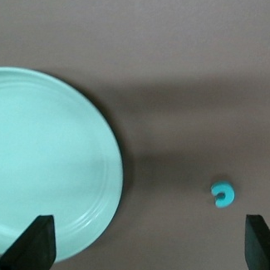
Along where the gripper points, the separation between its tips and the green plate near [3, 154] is 15.0 cm.
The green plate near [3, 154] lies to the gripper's left.
